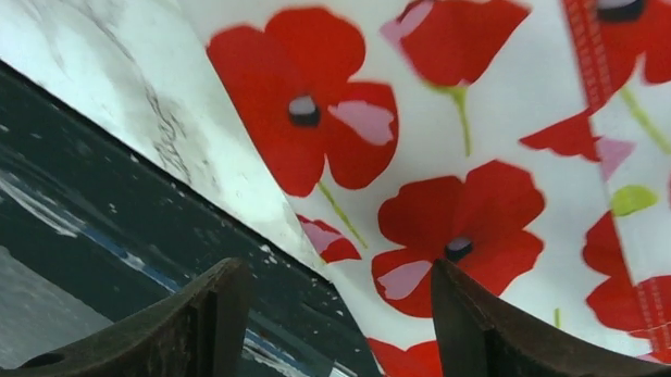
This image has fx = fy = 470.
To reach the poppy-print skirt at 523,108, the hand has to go right.
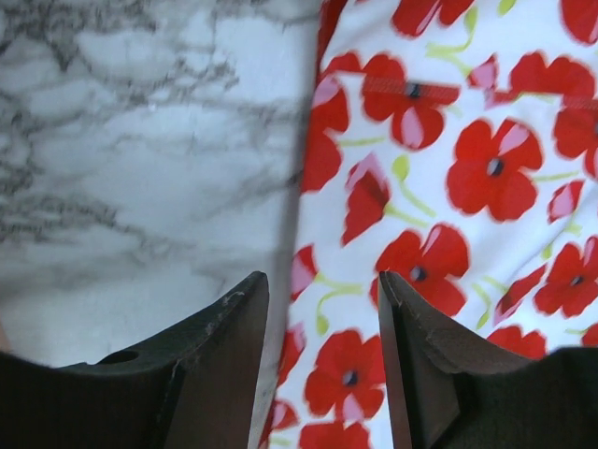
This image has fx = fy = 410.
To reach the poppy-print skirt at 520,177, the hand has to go right.
